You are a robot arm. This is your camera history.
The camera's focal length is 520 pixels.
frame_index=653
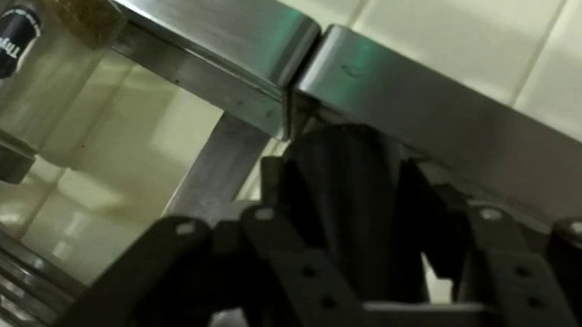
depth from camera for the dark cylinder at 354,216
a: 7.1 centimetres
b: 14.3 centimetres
b

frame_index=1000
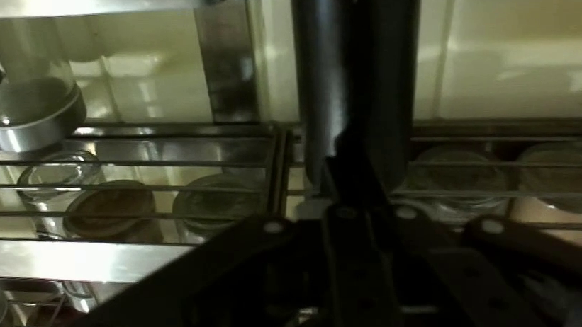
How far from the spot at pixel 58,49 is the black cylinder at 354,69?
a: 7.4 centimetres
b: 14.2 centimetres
b

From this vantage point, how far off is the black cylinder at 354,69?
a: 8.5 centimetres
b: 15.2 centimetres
b

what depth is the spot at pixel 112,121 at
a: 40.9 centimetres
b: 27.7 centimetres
b

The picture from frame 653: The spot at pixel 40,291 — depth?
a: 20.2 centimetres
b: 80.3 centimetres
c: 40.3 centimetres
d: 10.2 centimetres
a

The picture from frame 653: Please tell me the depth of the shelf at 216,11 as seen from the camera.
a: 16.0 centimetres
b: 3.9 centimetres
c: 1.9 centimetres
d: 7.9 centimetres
a

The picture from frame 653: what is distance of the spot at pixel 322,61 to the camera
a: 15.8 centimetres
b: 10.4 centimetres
a

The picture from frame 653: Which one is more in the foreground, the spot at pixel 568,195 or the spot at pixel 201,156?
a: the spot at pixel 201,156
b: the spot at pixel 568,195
b

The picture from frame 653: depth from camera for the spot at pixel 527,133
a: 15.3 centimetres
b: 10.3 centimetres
a

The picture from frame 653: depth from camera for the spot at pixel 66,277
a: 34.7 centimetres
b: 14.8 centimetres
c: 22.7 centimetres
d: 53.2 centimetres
c

